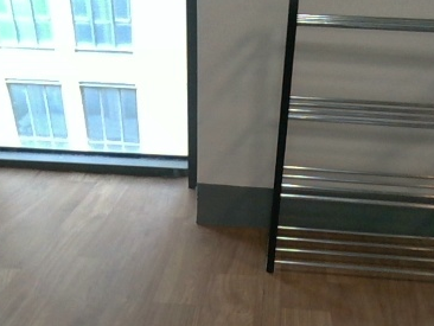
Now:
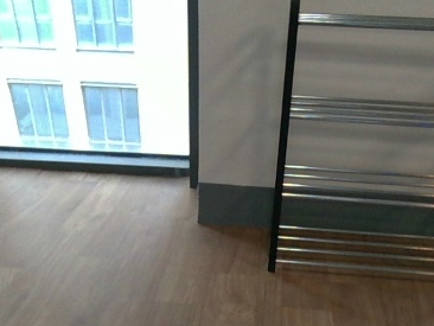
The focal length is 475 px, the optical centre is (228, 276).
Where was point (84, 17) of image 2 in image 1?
[83, 17]
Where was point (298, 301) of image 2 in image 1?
[296, 302]
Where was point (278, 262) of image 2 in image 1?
[276, 263]
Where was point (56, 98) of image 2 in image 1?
[55, 99]
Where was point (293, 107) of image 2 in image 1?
[292, 108]
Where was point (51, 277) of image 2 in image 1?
[50, 278]
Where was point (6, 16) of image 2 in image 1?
[5, 16]
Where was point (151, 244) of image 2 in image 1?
[149, 245]
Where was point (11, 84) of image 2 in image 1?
[9, 85]
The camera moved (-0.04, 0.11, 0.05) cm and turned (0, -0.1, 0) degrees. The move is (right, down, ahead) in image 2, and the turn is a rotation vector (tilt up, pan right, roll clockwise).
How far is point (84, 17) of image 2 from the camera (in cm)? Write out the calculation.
Match in image 1: (83, 17)
Lens distortion: small
Corrected for the turn = (83, 17) rotated by (0, 0.1, 0) degrees = (84, 17)
Parallax in x = 84 − 84 = 0 px, too small to triangulate
Depth ≈ 151.1 cm
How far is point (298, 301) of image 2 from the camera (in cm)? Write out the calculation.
Match in image 1: (296, 302)
Lens distortion: small
Corrected for the turn = (296, 302) rotated by (0, 0.1, 0) degrees = (297, 302)
Parallax in x = 297 − 298 = -1 px, too small to triangulate
Depth ≈ 98.5 cm
